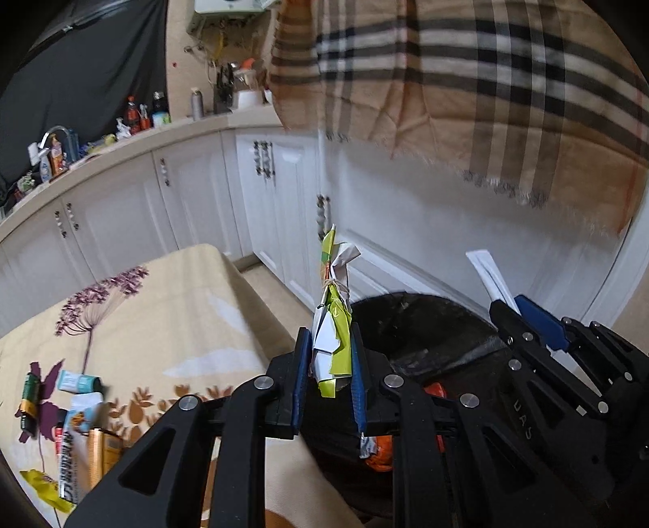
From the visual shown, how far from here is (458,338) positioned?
296 mm

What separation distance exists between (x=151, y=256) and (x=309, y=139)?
83.5 cm

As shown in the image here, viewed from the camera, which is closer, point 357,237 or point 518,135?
point 518,135

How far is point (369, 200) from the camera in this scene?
1.504 feet

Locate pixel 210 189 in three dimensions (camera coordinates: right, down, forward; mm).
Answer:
(-492, -349, 920)

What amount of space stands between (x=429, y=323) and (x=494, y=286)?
183mm

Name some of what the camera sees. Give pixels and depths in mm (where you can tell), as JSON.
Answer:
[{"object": "black bin", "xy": [426, 325], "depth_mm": 322}, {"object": "cluttered counter", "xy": [102, 139]}, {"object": "table", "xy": [163, 308], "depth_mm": 200}, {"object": "plaid cloth", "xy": [487, 90], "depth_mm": 166}]

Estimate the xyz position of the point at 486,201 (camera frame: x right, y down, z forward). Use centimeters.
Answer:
(21.4, -9.5, 27.6)

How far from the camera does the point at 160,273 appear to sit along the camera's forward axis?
0.245 meters

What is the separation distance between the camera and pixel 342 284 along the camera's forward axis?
132 mm

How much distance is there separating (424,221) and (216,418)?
15.36 inches

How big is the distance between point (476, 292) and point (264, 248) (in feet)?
2.927

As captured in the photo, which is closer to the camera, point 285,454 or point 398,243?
point 285,454

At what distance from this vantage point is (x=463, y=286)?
0.363m

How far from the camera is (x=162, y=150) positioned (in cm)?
70.1

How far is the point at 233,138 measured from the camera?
86.0 cm

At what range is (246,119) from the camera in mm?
677

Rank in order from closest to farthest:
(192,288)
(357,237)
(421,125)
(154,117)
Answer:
(192,288), (421,125), (357,237), (154,117)
